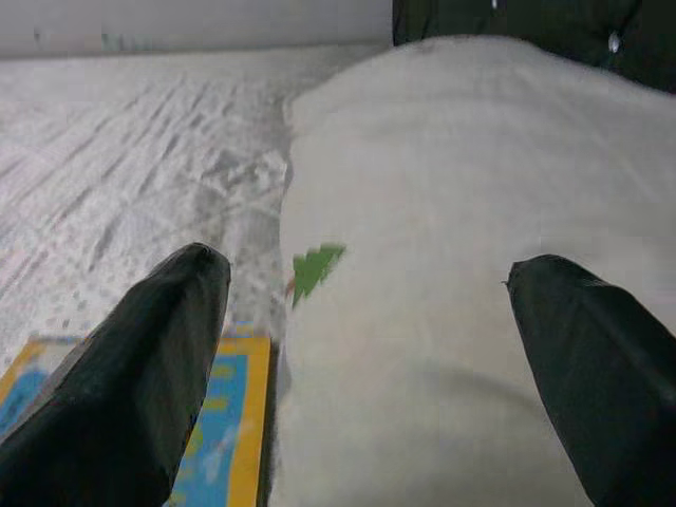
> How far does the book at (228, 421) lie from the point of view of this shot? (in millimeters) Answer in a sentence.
The camera sees the book at (228, 421) at a depth of 291 mm.
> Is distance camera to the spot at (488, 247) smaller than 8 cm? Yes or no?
No
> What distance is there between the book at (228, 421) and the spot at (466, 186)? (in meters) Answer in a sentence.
The segment joining the book at (228, 421) and the spot at (466, 186) has a length of 0.216 m.
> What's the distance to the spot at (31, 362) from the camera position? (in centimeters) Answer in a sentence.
The distance between the lens and the spot at (31, 362) is 33.5 cm.
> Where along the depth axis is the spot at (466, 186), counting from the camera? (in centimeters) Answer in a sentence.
In this image, the depth of the spot at (466, 186) is roughly 23.0 cm.
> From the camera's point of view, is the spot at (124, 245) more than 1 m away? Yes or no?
No
